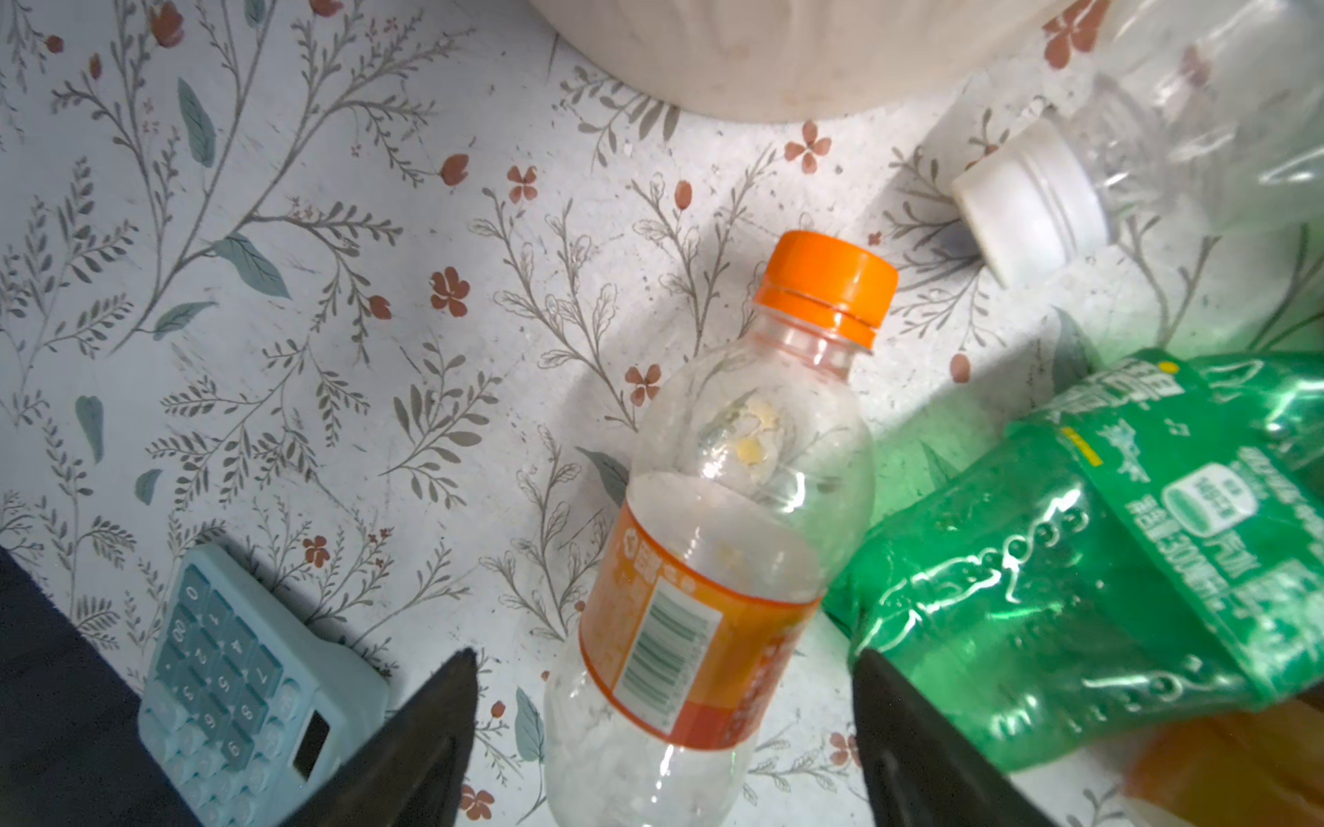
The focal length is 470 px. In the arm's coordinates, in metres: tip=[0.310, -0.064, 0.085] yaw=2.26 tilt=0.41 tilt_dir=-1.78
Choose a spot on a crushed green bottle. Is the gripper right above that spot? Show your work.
Crushed green bottle: pixel (1091, 595)
Where the gripper would land: (675, 639)
Offset right in the image ≈ 0.093 m
Offset up in the image ≈ 0.009 m
Image right, in the arm's axes = (cos(yaw), sin(yaw)) = (cos(2.26), sin(2.26)) = (-0.636, 0.772)
Image up, in the arm's axes = (-sin(yaw), cos(yaw)) = (-0.772, -0.636)
Move = offset right × image right + offset up × image up = 0.093 × (-0.636, 0.772) + 0.009 × (-0.772, -0.636) = (-0.066, 0.066) m
New position = tip + move = (0.310, -0.064) + (-0.066, 0.066) = (0.244, 0.002) m
Length of the move = √((-0.066)² + 0.066²) = 0.093 m
Lined up (within 0.02 m)? 0.093 ≥ 0.02, so no
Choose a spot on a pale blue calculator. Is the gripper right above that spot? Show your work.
Pale blue calculator: pixel (264, 701)
Where the gripper would land: (675, 639)
Offset right in the image ≈ -0.186 m
Offset up in the image ≈ -0.076 m
Image right, in the arm's axes = (cos(yaw), sin(yaw)) = (cos(2.26), sin(2.26)) = (-0.636, 0.772)
Image up, in the arm's axes = (-sin(yaw), cos(yaw)) = (-0.772, -0.636)
Move = offset right × image right + offset up × image up = -0.186 × (-0.636, 0.772) + (-0.076) × (-0.772, -0.636) = (0.177, -0.095) m
New position = tip + move = (0.310, -0.064) + (0.177, -0.095) = (0.487, -0.159) m
Length of the move = √(0.177² + (-0.095)²) = 0.201 m
Lined up (within 0.02 m)? 0.201 ≥ 0.02, so no
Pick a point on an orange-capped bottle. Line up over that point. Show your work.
Orange-capped bottle: pixel (779, 484)
Where the gripper would land: (675, 639)
Offset right in the image ≈ 0.022 m
Offset up in the image ≈ 0.033 m
Image right, in the arm's axes = (cos(yaw), sin(yaw)) = (cos(2.26), sin(2.26)) = (-0.636, 0.772)
Image up, in the arm's axes = (-sin(yaw), cos(yaw)) = (-0.772, -0.636)
Move = offset right × image right + offset up × image up = 0.022 × (-0.636, 0.772) + 0.033 × (-0.772, -0.636) = (-0.039, -0.004) m
New position = tip + move = (0.310, -0.064) + (-0.039, -0.004) = (0.271, -0.068) m
Length of the move = √((-0.039)² + (-0.004)²) = 0.039 m
Lined up before the move (within 0.02 m)? 0.039 ≥ 0.02, so no
